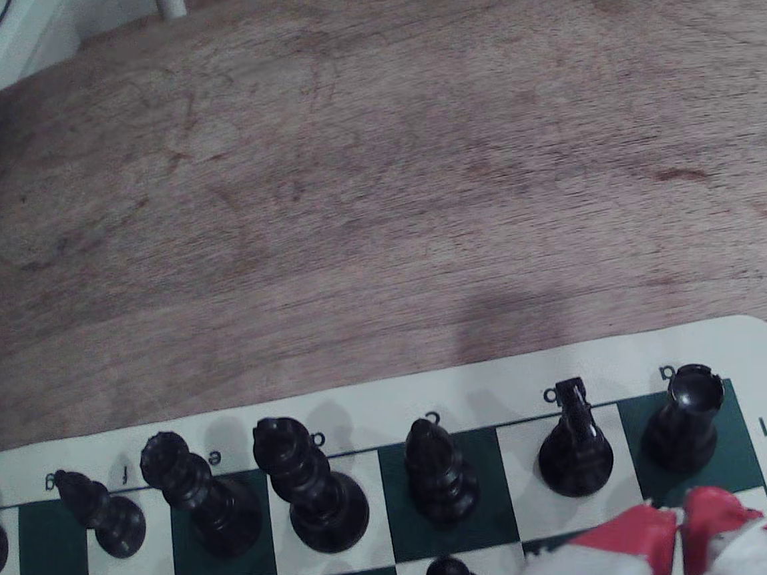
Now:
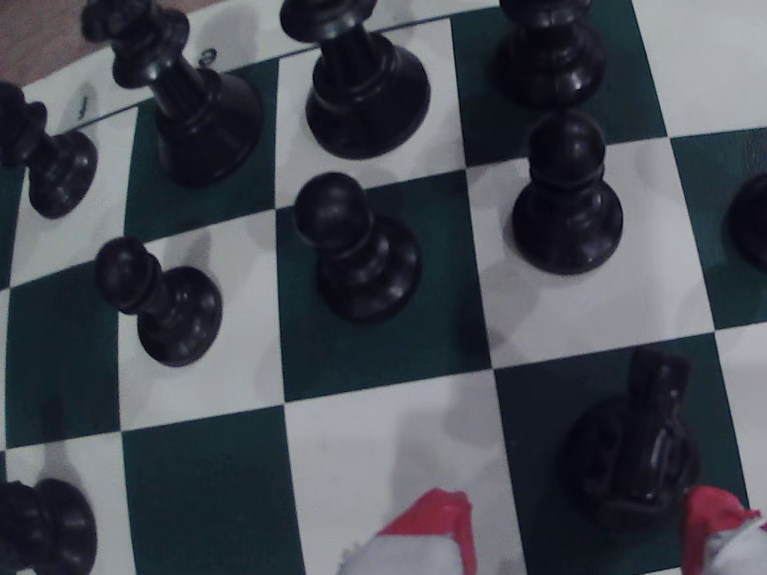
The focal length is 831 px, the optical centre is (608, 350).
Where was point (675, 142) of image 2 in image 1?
[524, 544]
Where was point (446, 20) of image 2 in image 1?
[375, 451]
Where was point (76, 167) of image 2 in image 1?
[132, 526]
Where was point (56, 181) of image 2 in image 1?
[119, 537]
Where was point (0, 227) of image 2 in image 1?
[72, 552]
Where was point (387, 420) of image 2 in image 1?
out of view
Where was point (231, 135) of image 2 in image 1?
[243, 530]
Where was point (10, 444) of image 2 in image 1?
out of view
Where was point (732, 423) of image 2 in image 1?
out of view
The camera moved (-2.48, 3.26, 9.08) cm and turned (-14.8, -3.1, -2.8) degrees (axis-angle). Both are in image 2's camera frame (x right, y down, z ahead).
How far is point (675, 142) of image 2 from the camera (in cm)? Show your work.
In image 1: (524, 544)
Lens distortion: too large to triangulate
Depth by eye ~ 14.9 cm
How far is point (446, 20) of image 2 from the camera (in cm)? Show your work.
In image 1: (375, 451)
Lens distortion: too large to triangulate
Depth by eye ~ 15.5 cm
